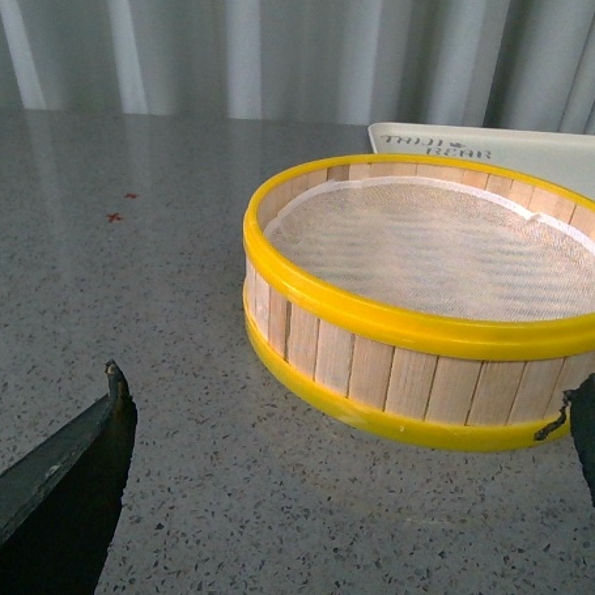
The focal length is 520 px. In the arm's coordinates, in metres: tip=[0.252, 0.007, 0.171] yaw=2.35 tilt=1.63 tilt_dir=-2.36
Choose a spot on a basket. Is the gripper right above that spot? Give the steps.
Basket: at (402, 373)
Where the gripper would land: below the picture
Error right in the picture ≈ 0.034 m
Error up in the picture ≈ 0.100 m
Picture right, in the arm's axes = (cos(yaw), sin(yaw)) = (cos(2.35), sin(2.35)) = (-0.703, 0.711)
Picture up, in the arm's axes = (-sin(yaw), cos(yaw)) = (-0.711, -0.703)
Move = error right × picture right + error up × picture up = 0.034 × (-0.703, 0.711) + 0.100 × (-0.711, -0.703) = (-0.095, -0.046) m
Goal = tip + move = (0.252, 0.007) + (-0.095, -0.046) = (0.157, -0.039) m
Distance to move = √((-0.095)² + (-0.046)²) = 0.106 m
Lined up (within 0.02 m)? 0.106 ≥ 0.02, so no
